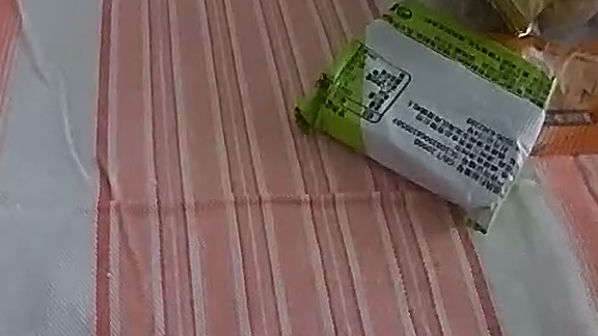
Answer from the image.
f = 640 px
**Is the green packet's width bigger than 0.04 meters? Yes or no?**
yes

